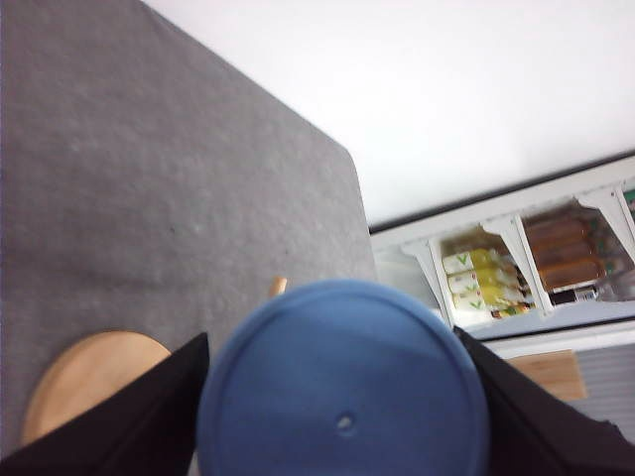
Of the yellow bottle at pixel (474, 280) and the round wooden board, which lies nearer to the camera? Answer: the round wooden board
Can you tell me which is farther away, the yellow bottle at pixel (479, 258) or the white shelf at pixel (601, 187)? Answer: the yellow bottle
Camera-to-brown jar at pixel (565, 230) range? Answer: 155.9 cm
